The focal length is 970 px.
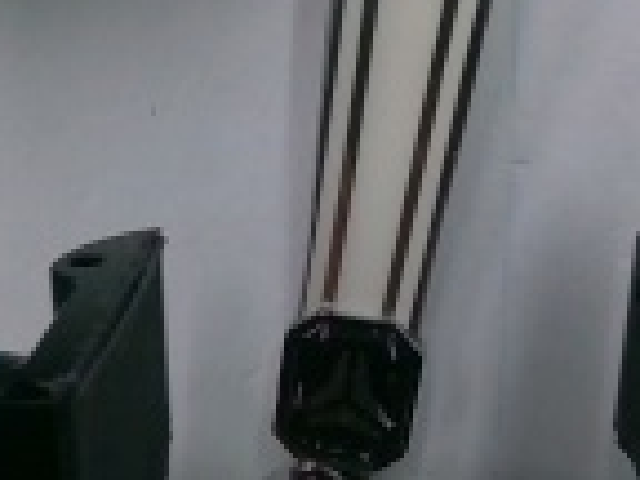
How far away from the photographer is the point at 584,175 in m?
0.115

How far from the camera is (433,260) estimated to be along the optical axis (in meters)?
0.114

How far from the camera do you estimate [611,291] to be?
0.116m

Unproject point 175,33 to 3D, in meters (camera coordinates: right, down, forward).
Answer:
(-0.018, -0.025, 0.118)

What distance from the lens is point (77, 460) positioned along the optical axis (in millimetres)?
70

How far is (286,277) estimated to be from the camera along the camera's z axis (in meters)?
0.119

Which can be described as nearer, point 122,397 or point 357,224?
point 122,397

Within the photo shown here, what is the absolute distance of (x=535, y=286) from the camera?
116mm

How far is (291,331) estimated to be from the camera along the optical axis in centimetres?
11.3

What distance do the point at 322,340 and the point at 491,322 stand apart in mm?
21

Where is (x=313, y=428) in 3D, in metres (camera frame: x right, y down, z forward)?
(-0.001, 0.022, 0.113)

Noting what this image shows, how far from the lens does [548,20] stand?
0.114 metres

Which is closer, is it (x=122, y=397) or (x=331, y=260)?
(x=122, y=397)

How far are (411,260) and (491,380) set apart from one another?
1.9 cm

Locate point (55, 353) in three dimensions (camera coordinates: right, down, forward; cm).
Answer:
(-2.1, 0.9, 7.5)

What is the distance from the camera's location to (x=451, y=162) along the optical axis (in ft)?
0.358

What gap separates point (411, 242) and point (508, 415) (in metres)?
0.025

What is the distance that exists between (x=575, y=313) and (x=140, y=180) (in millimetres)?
56

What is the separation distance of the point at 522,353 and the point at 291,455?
0.031m

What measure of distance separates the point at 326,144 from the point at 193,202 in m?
0.020
